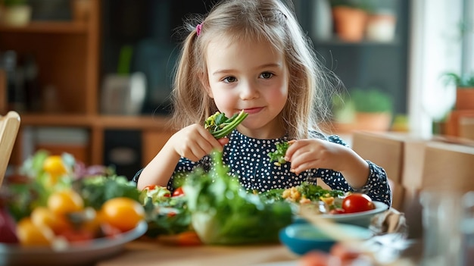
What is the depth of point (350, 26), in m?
3.052
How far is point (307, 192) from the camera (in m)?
1.232
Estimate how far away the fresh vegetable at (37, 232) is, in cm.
98.9
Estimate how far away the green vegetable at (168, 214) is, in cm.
111.2
